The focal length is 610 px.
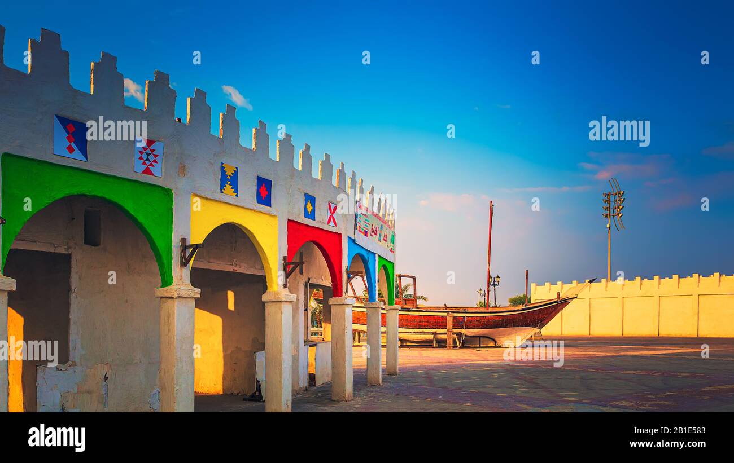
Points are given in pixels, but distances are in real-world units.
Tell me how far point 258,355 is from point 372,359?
128 inches

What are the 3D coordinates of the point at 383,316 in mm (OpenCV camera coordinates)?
(965, 5113, 36344)

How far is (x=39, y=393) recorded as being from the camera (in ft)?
31.1

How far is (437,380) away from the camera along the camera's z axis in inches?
688

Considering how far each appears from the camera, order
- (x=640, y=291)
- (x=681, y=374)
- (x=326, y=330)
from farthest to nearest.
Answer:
(x=640, y=291), (x=326, y=330), (x=681, y=374)

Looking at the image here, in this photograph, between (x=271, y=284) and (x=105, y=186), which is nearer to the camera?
(x=105, y=186)

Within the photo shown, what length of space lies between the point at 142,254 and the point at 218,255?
2.66 m

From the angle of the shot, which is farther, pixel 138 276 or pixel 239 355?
pixel 239 355

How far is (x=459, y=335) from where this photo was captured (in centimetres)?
3666

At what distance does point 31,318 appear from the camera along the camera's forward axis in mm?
10617

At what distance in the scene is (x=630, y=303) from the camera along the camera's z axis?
5378 centimetres

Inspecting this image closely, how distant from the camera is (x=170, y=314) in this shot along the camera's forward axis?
900 centimetres

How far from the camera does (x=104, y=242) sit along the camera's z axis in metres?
10.9

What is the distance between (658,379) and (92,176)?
15.7 m

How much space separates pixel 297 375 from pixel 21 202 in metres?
9.60

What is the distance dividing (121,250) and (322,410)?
500cm

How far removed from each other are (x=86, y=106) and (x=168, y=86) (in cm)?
171

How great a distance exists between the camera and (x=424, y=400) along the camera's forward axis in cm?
1349

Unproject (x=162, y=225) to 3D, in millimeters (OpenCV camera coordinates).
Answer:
(-3061, -84, 9062)

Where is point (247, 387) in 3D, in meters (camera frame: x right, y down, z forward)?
(-2.98, 3.88, 15.10)

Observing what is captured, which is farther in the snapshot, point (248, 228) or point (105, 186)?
point (248, 228)

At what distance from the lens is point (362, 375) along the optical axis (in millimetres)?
19734
